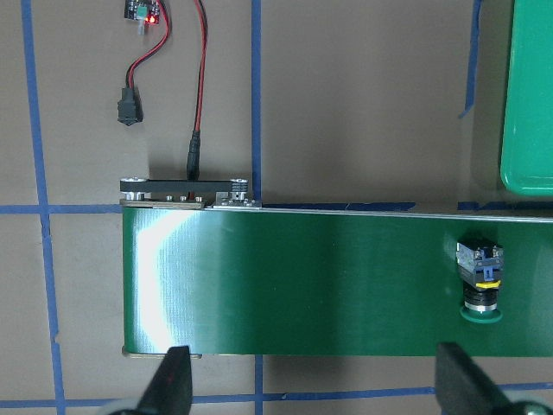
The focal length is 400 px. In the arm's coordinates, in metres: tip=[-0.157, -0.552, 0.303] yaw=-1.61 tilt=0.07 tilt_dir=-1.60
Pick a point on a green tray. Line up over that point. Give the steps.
Green tray: at (527, 159)
Going straight down, the gripper lands at: (277, 240)
Offset right in the image ≈ 0.299 m
Offset up in the image ≈ 0.073 m
Image right, in the arm's axes = (cos(yaw), sin(yaw)) = (cos(-1.61), sin(-1.61)) = (-0.039, -0.999)
Image up, in the arm's axes = (-sin(yaw), cos(yaw)) = (0.999, -0.039)
Move = offset right · image right + offset up · image up = 0.299 · (-0.039, -0.999) + 0.073 · (0.999, -0.039) = (0.061, -0.302) m
Target = tip + move = (-0.157, -0.552) + (0.061, -0.302) = (-0.096, -0.854) m
Distance to move = √(0.061² + (-0.302)²) = 0.308 m
Already lined up (within 0.02 m)? 0.308 ≥ 0.02, so no
